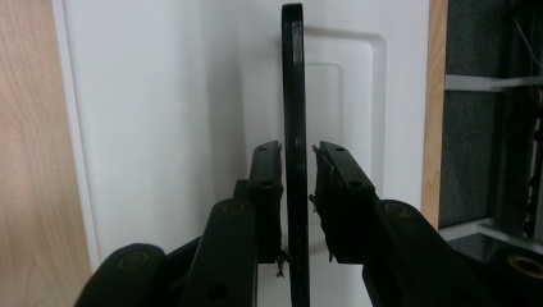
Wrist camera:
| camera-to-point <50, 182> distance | 8.3 inches |
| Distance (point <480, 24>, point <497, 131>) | 22.4 inches |
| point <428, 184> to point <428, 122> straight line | 3.6 inches |
